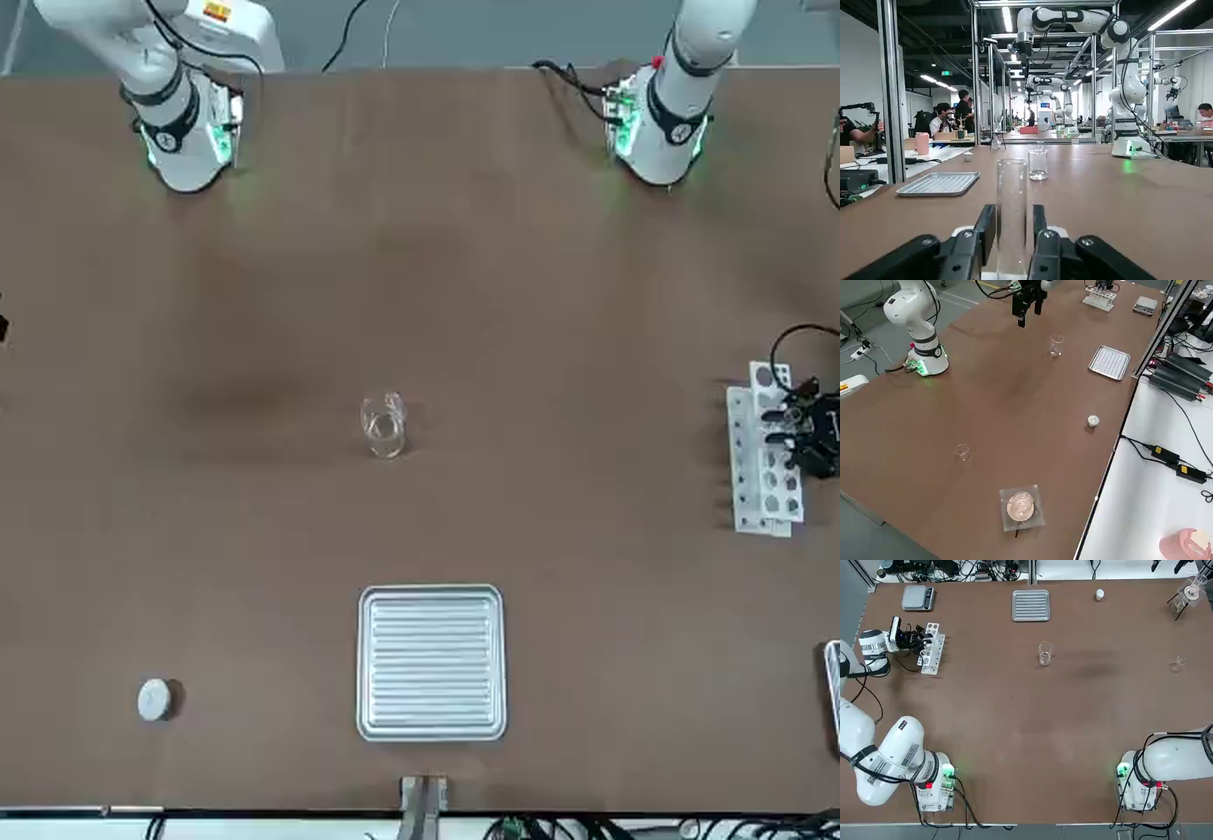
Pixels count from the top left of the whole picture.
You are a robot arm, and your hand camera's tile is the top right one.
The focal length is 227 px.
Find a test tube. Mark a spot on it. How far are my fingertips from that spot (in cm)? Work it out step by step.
Where the fingertips would meet: at (1015, 216), depth: about 15.6 cm
Test tube: at (1011, 216), depth: about 13.3 cm
Ahead = object depth - fingertip depth = 13.3 - 15.6 = -2.3 cm
Right of the fingertips: about -0.1 cm
Down from the fingertips: about -0.7 cm
Distance = sqrt(ahead^2 + right^2 + down^2) = sqrt((-2.3)^2 + (-0.1)^2 + (-0.7)^2) = 2.4 cm
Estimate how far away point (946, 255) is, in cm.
8.9
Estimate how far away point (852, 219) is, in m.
0.486
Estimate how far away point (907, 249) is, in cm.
9.8
